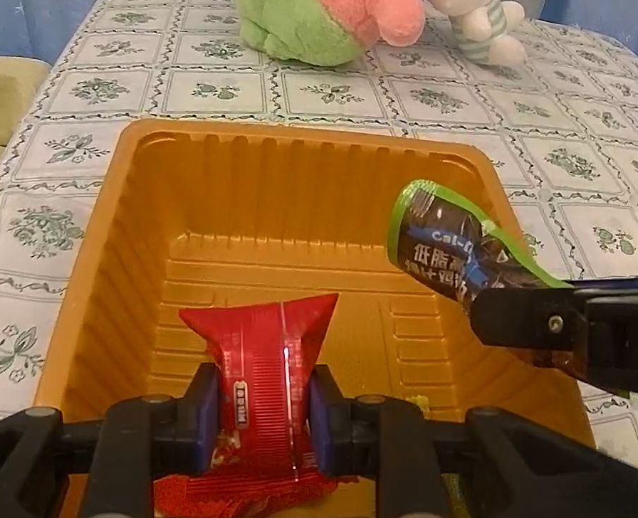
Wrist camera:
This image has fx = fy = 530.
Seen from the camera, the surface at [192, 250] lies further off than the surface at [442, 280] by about 117mm.
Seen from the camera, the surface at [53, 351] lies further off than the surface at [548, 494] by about 115mm.
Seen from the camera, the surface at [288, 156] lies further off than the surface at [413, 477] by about 220mm.
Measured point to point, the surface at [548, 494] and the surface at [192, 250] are 270mm apart.
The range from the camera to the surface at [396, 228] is 201mm.
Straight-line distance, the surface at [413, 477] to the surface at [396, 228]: 135mm.
